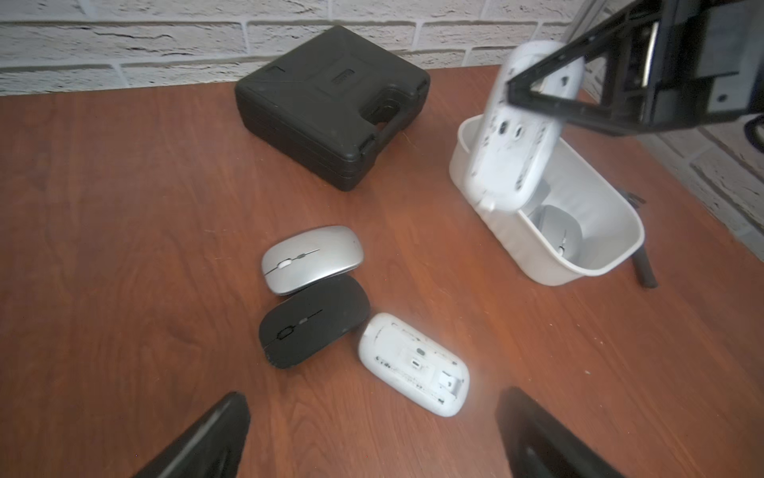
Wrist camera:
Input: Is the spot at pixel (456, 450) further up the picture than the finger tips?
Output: no
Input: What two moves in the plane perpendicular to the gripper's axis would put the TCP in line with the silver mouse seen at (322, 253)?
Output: 5.9 cm left; 5.1 cm down
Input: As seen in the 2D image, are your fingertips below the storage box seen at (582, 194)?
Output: yes
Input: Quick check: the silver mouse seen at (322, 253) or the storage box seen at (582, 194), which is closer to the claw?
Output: silver mouse
